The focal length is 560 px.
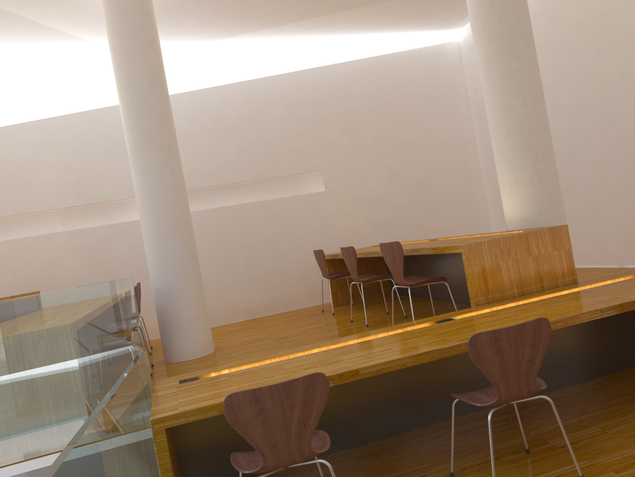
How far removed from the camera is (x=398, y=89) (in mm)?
7322

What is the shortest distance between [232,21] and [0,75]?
2.68 m

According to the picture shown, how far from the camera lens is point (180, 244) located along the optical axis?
4.67 m

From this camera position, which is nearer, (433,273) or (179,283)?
(179,283)

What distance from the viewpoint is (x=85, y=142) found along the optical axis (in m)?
6.30

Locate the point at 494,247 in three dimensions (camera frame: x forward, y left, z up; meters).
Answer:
(3.45, -1.10, -0.06)

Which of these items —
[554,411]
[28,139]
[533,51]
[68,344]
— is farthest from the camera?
[28,139]

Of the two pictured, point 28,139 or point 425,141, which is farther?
point 425,141

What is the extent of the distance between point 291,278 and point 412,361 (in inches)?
176

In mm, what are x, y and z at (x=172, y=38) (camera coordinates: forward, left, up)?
(6088, 1577, 2181)

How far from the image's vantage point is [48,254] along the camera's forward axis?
6137mm

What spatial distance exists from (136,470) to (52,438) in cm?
87

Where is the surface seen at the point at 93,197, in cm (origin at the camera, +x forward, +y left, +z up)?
(629, 252, 46)

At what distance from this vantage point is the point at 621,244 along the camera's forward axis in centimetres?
547

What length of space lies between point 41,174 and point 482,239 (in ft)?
16.1

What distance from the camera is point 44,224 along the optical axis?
250 inches

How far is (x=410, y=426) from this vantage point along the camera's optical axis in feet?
10.5

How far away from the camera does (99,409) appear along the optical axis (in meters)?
1.73

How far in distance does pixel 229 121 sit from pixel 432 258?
118 inches

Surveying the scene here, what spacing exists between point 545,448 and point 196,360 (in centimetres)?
283

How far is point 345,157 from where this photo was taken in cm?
709

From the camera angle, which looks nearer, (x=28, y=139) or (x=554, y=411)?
(x=554, y=411)

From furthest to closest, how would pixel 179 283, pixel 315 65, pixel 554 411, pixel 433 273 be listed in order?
pixel 315 65, pixel 433 273, pixel 179 283, pixel 554 411
